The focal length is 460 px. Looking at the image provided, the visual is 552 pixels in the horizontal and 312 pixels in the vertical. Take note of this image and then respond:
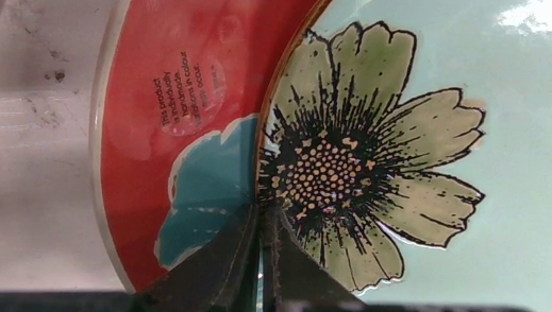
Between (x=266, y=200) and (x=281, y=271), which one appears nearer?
(x=281, y=271)

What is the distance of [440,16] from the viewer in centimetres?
13.7

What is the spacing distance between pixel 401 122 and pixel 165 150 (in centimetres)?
7.5

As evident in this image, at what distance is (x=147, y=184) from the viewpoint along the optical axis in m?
0.13

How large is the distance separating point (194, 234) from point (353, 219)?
0.06 meters

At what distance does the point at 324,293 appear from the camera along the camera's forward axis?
3.10 inches

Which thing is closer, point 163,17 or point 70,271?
point 163,17

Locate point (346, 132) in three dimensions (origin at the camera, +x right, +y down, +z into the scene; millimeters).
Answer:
(22, -7, 144)

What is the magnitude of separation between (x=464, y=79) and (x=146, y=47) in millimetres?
99

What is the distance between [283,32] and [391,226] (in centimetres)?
8.1

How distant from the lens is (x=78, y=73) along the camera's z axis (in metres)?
0.13

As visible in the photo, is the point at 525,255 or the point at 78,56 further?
the point at 525,255

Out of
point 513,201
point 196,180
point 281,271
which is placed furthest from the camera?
point 513,201

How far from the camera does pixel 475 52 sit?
14.4 centimetres

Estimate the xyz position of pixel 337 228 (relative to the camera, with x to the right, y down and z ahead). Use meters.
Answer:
(0.021, 0.025, 0.158)

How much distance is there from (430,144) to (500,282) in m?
0.07

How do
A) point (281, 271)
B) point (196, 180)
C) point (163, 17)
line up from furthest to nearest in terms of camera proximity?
point (196, 180)
point (163, 17)
point (281, 271)

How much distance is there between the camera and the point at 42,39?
123 millimetres

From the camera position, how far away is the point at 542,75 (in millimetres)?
150

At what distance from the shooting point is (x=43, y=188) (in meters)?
0.14

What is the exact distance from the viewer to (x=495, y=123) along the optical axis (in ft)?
0.51

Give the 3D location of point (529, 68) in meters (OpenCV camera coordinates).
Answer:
(0.082, -0.028, 0.148)

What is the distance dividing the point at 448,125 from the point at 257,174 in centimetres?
6.6
